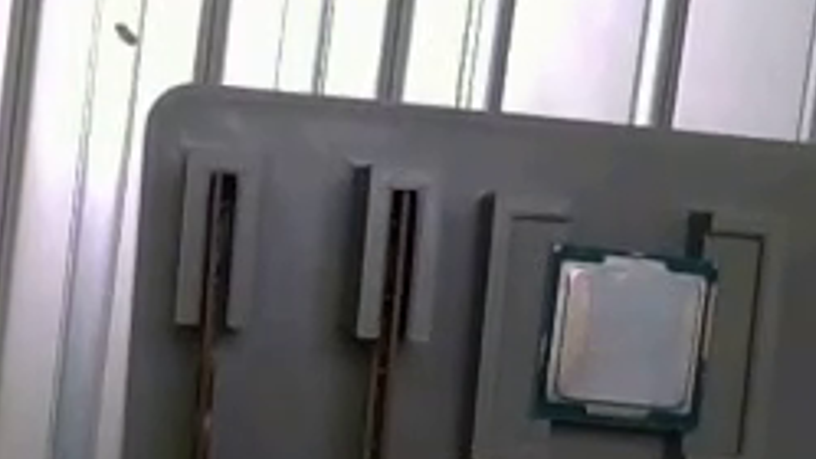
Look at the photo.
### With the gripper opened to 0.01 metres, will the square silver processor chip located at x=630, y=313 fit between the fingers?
nope

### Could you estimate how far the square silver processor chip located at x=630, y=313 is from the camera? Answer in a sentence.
I'd say 0.273 metres.

